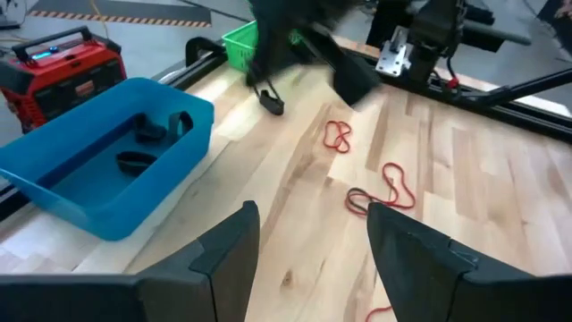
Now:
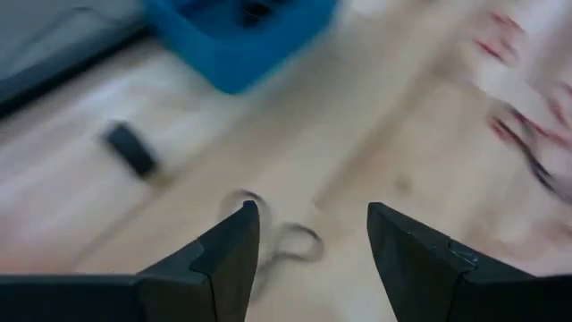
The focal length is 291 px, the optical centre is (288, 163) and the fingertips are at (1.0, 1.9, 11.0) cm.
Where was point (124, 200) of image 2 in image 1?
out of view
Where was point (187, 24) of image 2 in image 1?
[55, 194]
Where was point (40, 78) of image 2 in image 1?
out of view
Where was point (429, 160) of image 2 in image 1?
[303, 251]
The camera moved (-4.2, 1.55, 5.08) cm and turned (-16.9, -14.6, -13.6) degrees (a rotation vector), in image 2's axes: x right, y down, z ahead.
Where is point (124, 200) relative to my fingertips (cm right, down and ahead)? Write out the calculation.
Same point in image 1: out of view, so can't triangulate
Depth by eye ≈ 21.7 cm
Right of the camera ≈ -12.4 cm
Down from the camera ≈ 2.8 cm
Offset = (right, down, depth) − fingertips = (-12.4, 2.8, 21.7) − (1.0, 1.9, 11.0) = (-13.4, 0.9, 10.7) cm
Between the fingers? no
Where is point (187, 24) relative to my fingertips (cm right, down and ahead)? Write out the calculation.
Same point in image 1: (55, 194)
Lens distortion: small
Corrected for the turn = (55, 194) rotated by (16.9, 14.6, 13.6) degrees = (161, 68)
Shift in y = 68 − 24 = 44 px
Pixels from centre = 68 − 163 = -95 px
Depth = (focal length × move down − pixels from centre × move ahead) ÷ shift = (291 × 1.55 − (-95) × 5.08) ÷ 44 = (451.05 − (-482.6)) ÷ 44 = 933.65 ÷ 44 = 21.2 cm
Right of the camera ≈ -7.5 cm
Down from the camera ≈ -10.3 cm
Offset = (right, down, depth) − fingertips = (-7.5, -10.3, 21.2) − (1.0, 1.9, 11.0) = (-8.5, -12.2, 10.2) cm
Between the fingers? no
